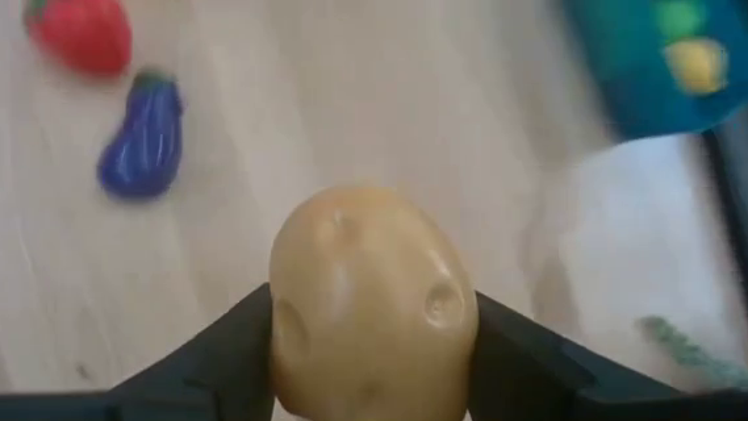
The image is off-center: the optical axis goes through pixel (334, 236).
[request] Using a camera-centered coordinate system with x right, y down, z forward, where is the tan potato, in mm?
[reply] (8, 13, 74)
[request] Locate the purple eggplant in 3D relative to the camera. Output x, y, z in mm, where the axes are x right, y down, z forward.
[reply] (-92, -38, 206)
